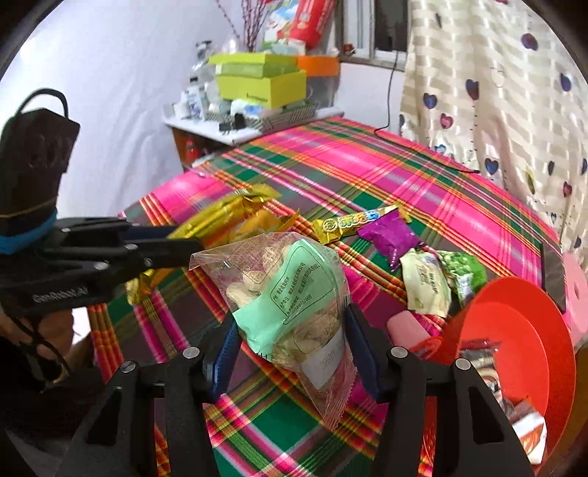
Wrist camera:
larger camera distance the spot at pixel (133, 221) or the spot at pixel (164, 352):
The spot at pixel (133, 221)
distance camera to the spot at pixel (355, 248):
253 millimetres
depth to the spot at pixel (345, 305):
110 millimetres
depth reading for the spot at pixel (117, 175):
852 millimetres
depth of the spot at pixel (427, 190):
338 millimetres
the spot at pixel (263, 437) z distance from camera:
128 millimetres
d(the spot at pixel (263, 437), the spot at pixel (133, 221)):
360 millimetres
